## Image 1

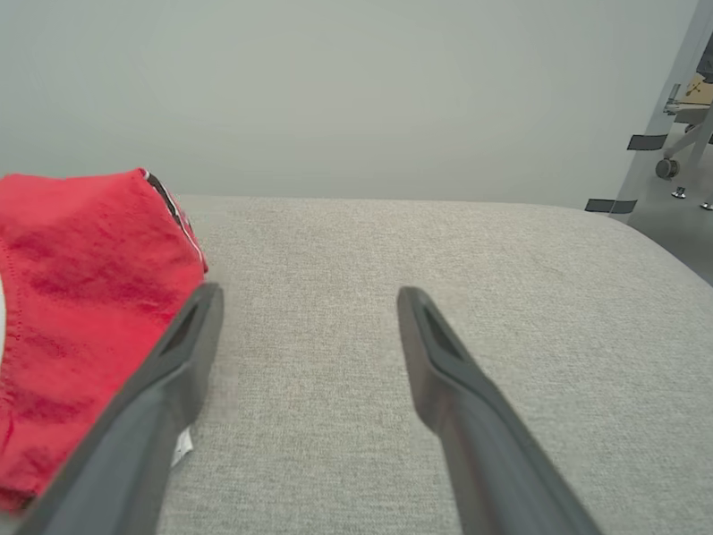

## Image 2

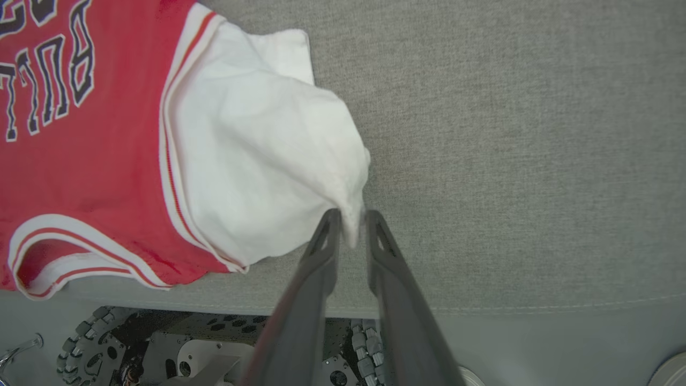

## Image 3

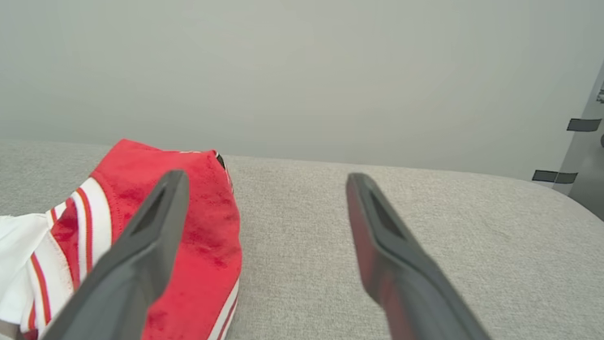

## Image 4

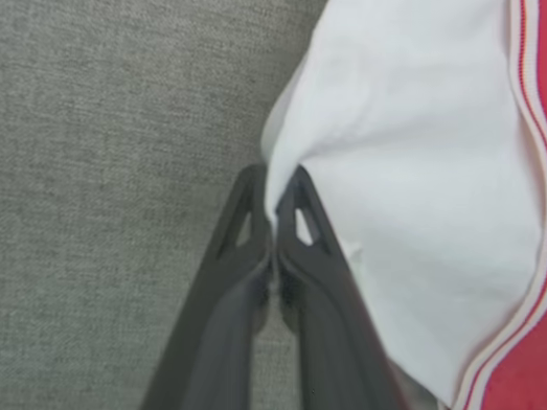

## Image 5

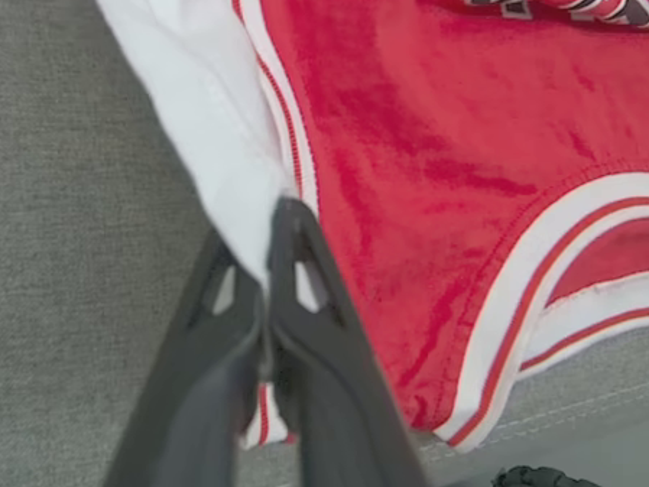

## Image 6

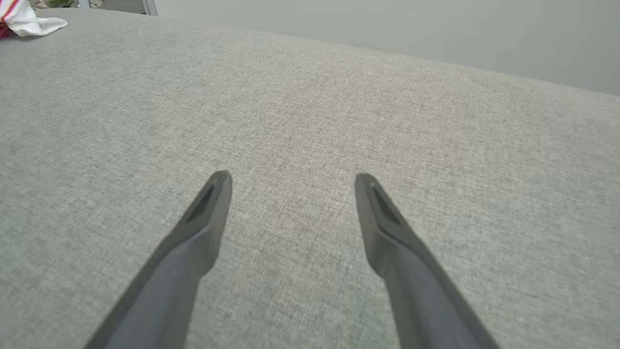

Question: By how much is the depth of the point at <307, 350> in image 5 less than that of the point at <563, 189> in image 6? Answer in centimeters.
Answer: 7.6 cm.

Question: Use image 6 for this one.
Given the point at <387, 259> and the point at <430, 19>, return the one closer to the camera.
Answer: The point at <387, 259>.

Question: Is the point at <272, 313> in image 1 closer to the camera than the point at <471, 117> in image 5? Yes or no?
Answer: No.

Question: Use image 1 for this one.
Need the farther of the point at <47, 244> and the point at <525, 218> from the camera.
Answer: The point at <525, 218>.

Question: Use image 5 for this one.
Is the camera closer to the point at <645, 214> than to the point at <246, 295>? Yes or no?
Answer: No.

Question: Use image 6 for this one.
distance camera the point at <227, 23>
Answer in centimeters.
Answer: Approximately 61.5 cm.

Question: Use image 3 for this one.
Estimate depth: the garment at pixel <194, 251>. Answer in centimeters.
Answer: Approximately 24.5 cm.

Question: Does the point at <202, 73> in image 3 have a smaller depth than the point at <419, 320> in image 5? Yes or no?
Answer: No.

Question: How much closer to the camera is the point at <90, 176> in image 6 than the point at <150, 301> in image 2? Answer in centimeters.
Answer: 5.3 cm.

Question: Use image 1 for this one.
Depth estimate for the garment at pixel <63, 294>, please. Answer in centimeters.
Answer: Approximately 17.3 cm.

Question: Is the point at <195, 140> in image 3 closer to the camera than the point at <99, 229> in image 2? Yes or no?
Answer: No.

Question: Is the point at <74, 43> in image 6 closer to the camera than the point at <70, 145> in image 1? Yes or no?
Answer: Yes.

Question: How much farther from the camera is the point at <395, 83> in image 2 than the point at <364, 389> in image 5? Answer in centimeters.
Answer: 6.6 cm.

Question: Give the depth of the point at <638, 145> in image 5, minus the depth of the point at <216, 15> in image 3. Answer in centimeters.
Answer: -32.1 cm.

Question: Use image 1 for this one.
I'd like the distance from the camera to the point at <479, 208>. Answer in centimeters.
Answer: Approximately 46.6 cm.

